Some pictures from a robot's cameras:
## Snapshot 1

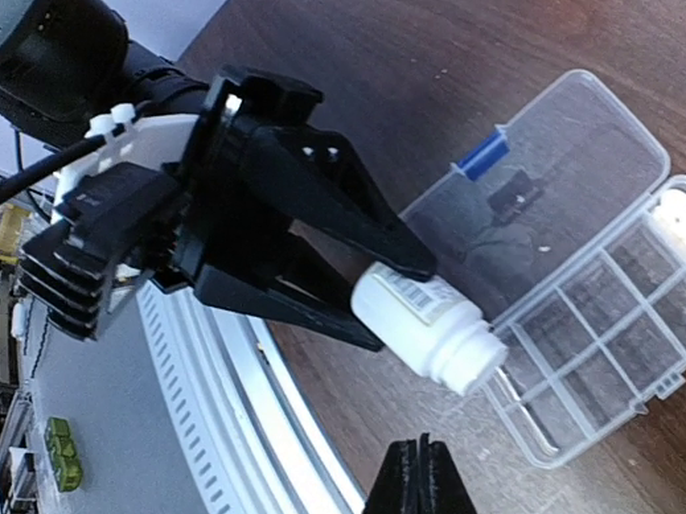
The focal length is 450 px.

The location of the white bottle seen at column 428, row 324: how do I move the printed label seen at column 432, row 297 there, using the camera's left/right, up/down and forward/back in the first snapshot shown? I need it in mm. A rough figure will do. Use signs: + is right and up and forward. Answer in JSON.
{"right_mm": -2, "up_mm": -8, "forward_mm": -6}
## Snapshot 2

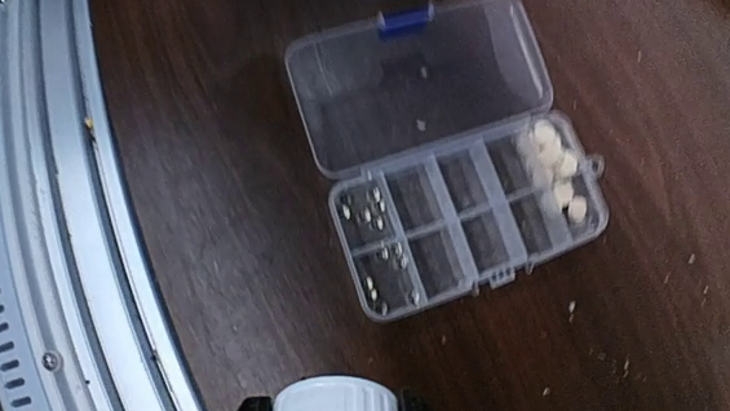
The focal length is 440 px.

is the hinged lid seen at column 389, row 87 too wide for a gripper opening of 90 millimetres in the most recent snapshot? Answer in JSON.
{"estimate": false}
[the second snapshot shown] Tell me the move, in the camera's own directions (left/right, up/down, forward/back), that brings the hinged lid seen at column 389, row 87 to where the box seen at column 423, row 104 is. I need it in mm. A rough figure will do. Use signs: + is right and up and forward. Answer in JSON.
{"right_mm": 17, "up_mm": -9, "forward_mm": -3}
